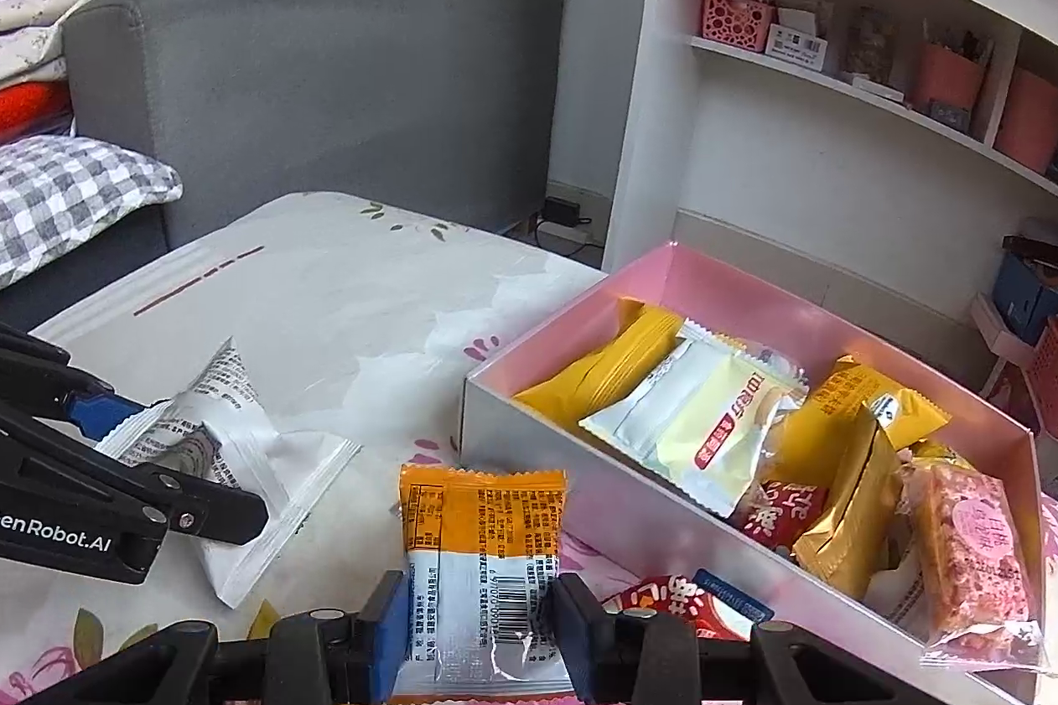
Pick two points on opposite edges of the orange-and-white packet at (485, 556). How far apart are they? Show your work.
Physical span ≈ 5.0 cm
Endpoints: (482, 693), (487, 474)
Span in pixels = √((487 - 482)² + (693 - 474)²) = 219 px
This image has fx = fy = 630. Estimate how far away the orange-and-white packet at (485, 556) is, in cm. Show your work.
Distance = focal length × physical span / span in pixels = 630 × 5.0 / 219 = 14.4 cm
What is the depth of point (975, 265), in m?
0.851
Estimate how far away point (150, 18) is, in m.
0.369
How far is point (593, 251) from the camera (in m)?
1.139
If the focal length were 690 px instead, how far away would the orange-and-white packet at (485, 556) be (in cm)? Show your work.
Distance = focal length × physical span / span in pixels = 690 × 5.0 / 219 = 15.8 cm
